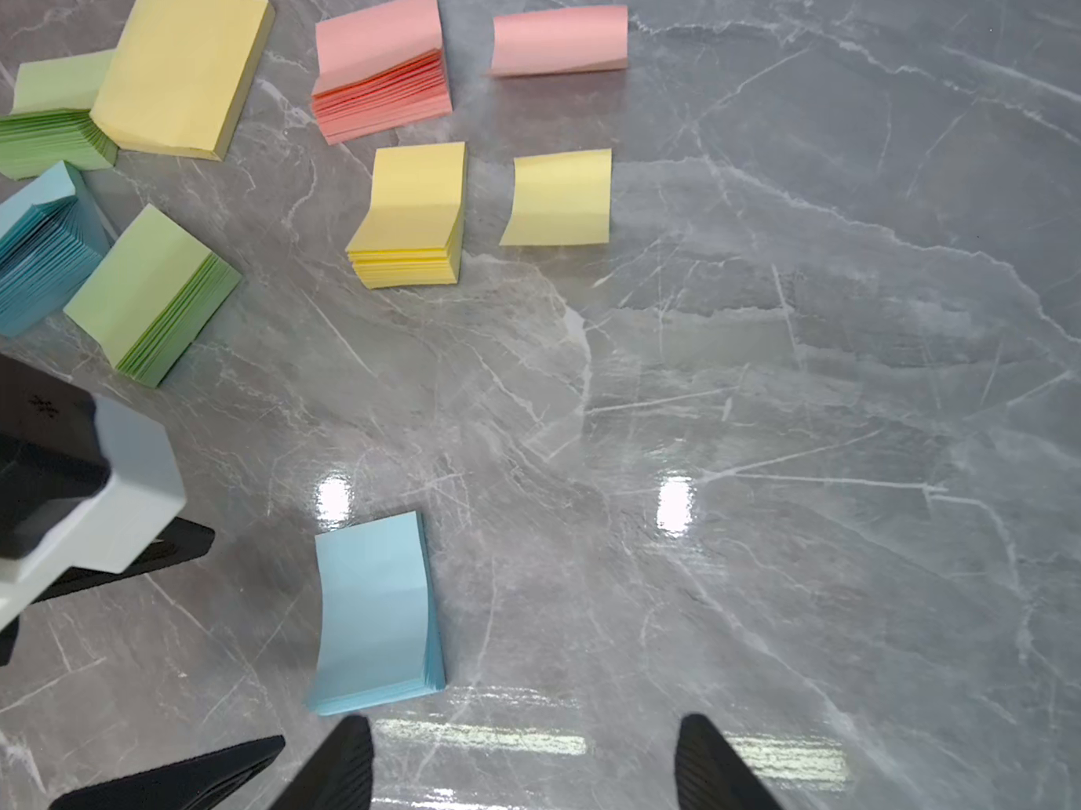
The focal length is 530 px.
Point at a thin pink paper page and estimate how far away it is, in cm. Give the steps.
Pixel: (559, 39)
Opposite edges: (495, 44), (626, 37)
Span in pixels = sqrt((626 - 495)^2 + (44 - 37)^2) = 131 px
Physical span ≈ 7.4 cm
Distance = focal length * physical span / span in pixels = 530 * 7.4 / 131 = 29.9 cm
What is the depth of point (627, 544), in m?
0.243
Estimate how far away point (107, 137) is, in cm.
32.9
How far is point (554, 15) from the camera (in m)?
0.293
